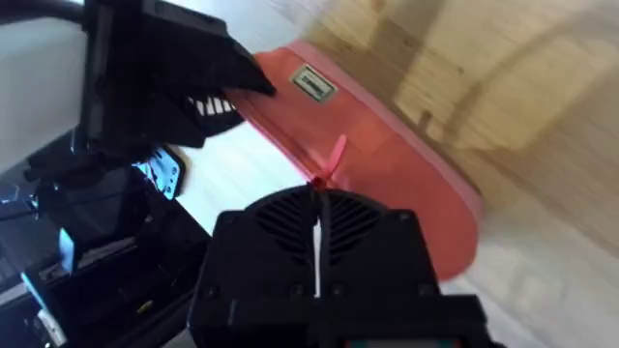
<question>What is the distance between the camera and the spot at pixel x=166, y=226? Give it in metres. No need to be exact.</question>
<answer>1.78 metres</answer>
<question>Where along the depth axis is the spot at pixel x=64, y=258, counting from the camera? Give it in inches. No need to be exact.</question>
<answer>57 inches</answer>
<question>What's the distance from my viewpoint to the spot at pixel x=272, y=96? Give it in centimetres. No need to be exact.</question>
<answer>27 centimetres</answer>
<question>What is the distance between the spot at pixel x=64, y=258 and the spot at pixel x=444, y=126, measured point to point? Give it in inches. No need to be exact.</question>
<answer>66 inches</answer>
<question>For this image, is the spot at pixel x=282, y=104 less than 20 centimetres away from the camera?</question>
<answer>no</answer>
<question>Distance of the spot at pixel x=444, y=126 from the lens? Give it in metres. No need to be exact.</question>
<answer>0.28 metres</answer>
